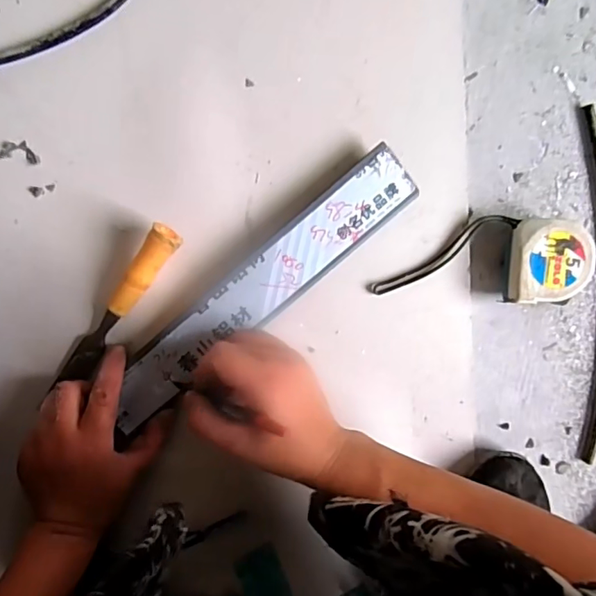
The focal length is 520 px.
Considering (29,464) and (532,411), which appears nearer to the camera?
(29,464)

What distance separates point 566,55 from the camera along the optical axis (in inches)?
17.88

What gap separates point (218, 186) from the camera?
0.426 metres

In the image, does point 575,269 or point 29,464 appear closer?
point 29,464

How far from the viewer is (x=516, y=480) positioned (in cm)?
45.6

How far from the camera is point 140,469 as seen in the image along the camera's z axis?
42.0 cm

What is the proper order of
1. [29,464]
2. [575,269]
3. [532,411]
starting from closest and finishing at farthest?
1. [29,464]
2. [575,269]
3. [532,411]

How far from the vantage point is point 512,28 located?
446mm

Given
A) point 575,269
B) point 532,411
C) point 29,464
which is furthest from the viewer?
point 532,411

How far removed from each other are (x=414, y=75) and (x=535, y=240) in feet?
0.540

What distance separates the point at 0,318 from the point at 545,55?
0.503 metres

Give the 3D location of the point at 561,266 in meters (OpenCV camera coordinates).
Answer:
(0.212, -0.024, 0.441)

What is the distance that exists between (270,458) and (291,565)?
0.183 meters

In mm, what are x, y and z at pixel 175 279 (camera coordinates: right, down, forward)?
(-104, -14, 431)

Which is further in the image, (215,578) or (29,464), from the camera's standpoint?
(215,578)

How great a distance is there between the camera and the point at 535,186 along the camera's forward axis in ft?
1.520

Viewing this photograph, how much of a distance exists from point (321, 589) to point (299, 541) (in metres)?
0.049

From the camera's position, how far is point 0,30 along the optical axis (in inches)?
15.74

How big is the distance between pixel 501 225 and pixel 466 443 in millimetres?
196

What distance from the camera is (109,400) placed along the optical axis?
392 mm

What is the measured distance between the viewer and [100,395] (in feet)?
1.274

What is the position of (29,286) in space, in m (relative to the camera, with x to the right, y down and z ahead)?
(-0.227, -0.009, 0.426)

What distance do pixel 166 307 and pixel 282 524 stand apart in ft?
0.758
